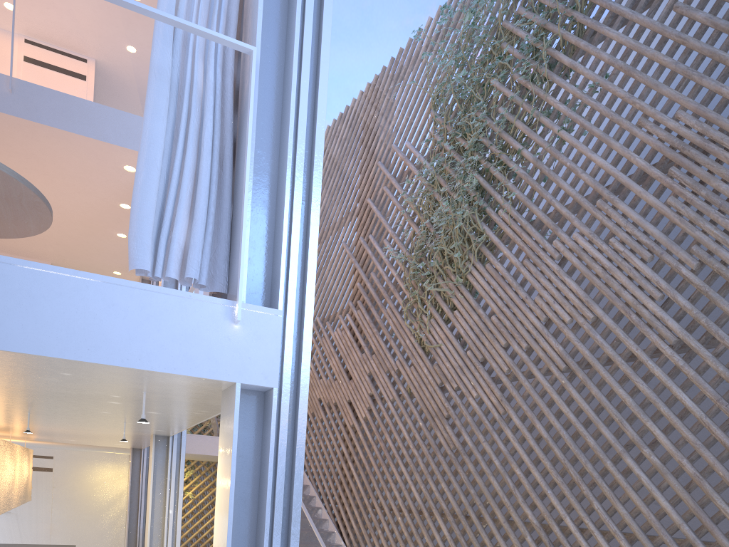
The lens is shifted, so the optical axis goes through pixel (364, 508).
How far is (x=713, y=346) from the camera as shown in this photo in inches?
90.1

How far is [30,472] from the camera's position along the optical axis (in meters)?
4.65

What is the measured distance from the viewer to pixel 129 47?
12.2ft

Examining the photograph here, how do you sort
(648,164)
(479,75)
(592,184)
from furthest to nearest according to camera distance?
(479,75)
(592,184)
(648,164)

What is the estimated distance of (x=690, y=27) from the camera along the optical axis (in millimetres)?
2346

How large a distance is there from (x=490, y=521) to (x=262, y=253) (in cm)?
212

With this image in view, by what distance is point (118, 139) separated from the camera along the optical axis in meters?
2.75

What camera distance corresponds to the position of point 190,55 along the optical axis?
124 cm

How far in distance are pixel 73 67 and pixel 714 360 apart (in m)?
4.27

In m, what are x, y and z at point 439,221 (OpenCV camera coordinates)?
(0.46, -1.76, 3.58)

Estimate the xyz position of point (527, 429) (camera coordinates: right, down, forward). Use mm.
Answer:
(830, -406, 2977)

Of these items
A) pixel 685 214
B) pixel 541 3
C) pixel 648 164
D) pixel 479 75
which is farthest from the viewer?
pixel 479 75

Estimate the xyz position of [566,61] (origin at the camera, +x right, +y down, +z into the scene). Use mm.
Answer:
(959, -2126, 2783)

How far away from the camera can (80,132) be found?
2682 millimetres

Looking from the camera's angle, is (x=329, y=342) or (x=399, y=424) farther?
(x=329, y=342)

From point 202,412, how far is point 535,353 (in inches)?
147

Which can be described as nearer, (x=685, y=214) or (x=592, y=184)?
(x=685, y=214)

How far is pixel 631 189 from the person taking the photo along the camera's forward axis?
247 cm

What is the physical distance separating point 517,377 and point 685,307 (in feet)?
3.22

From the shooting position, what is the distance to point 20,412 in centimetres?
222

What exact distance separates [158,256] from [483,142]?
9.05ft

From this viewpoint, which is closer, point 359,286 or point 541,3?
point 541,3

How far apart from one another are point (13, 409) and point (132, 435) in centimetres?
98
